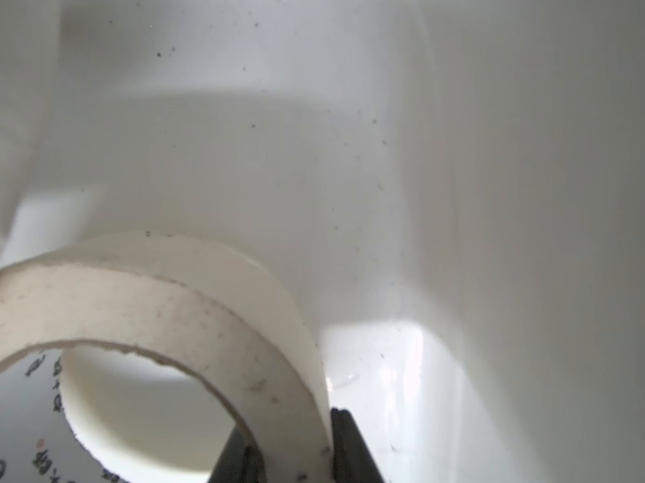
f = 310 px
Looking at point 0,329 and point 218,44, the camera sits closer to point 0,329.
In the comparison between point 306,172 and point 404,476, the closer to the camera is point 306,172.
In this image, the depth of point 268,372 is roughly 7 cm.
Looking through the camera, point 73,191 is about 11 cm away.
